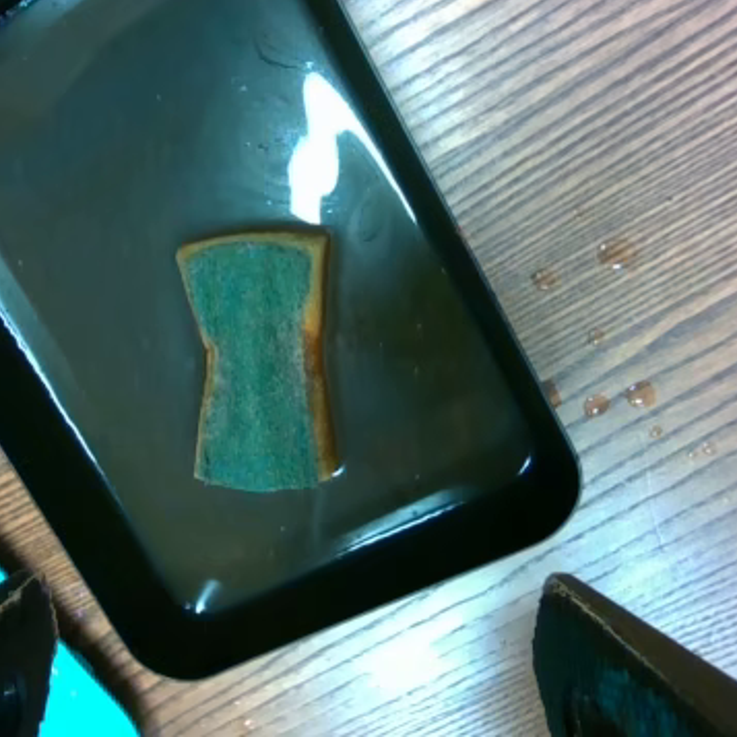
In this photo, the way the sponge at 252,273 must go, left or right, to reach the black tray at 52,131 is left.
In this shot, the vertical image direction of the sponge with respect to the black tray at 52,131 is down.
